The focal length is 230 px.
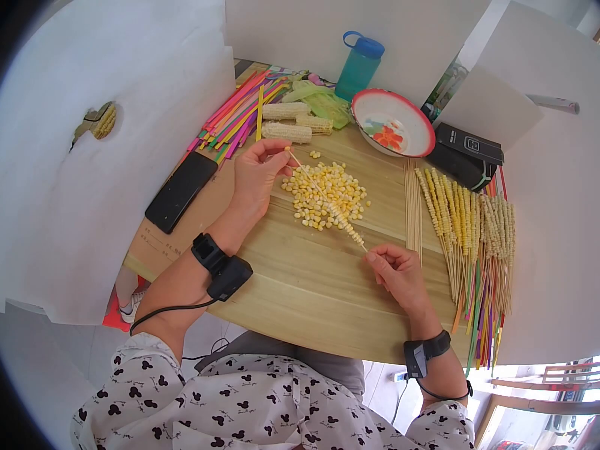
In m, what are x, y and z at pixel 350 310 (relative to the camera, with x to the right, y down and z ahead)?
(0.080, 0.137, 0.346)

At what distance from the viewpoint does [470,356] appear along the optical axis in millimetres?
323

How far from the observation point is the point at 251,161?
13.02 inches

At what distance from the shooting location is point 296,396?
25.8cm

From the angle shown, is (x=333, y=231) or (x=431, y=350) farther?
(x=333, y=231)

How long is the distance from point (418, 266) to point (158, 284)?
1.288 feet

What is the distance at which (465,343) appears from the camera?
0.339 meters

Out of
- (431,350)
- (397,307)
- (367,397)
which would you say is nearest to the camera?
(431,350)

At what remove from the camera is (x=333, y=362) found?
432mm

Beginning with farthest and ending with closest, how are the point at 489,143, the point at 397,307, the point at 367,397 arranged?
1. the point at 367,397
2. the point at 489,143
3. the point at 397,307

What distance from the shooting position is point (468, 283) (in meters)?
0.374

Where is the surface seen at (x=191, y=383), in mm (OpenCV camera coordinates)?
(-144, 199, 217)

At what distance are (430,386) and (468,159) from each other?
1.650 feet

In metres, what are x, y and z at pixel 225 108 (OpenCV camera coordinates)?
(-0.177, -0.264, 0.460)

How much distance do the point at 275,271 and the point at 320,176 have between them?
7.57 inches

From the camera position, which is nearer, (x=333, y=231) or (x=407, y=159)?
(x=333, y=231)

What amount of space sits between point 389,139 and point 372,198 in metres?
0.176

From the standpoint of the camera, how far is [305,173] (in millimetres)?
426

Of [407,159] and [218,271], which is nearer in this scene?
[218,271]

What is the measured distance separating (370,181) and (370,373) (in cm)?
99.0

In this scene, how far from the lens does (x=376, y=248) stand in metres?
0.347

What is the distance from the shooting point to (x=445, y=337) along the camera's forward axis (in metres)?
0.287

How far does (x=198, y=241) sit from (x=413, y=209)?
40.4 cm
